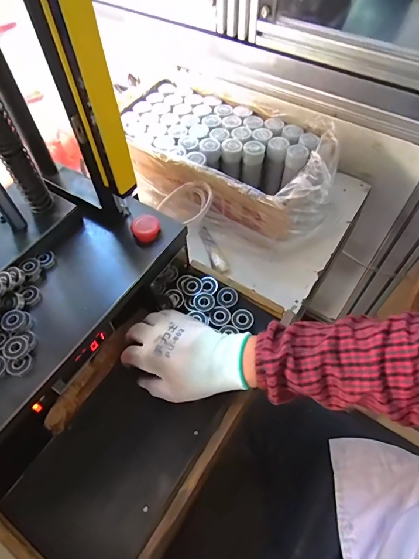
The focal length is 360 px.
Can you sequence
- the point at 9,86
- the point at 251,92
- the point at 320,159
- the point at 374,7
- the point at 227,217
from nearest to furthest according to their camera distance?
1. the point at 9,86
2. the point at 320,159
3. the point at 227,217
4. the point at 251,92
5. the point at 374,7

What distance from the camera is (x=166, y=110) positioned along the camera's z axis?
2.167ft

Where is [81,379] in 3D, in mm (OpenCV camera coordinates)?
(-168, 131, 475)

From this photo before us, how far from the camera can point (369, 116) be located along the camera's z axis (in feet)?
2.076

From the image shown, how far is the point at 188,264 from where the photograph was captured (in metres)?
0.564

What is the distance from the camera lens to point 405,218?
731mm

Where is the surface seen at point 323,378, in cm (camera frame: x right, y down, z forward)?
(12.0, 10.3, 37.7)

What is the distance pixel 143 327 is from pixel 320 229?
1.174ft

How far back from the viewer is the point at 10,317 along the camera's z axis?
402 millimetres

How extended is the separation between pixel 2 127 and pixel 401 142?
616 millimetres

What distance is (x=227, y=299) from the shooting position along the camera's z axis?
534 millimetres

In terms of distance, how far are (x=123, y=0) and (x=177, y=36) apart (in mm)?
130

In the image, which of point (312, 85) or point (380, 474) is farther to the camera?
point (312, 85)

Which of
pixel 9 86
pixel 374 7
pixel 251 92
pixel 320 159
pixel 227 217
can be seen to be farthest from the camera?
pixel 374 7

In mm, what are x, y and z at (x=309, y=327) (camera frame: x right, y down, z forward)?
(111, 53, 399)

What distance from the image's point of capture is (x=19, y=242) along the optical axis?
17.79 inches

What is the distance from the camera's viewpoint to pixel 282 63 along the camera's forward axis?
2.111ft

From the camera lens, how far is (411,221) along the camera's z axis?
0.729 meters

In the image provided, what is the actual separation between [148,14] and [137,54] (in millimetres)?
95

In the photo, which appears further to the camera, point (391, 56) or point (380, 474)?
point (391, 56)

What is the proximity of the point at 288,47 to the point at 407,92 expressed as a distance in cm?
21.0

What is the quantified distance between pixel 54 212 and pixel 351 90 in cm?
52.3

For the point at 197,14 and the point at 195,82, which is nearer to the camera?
the point at 197,14
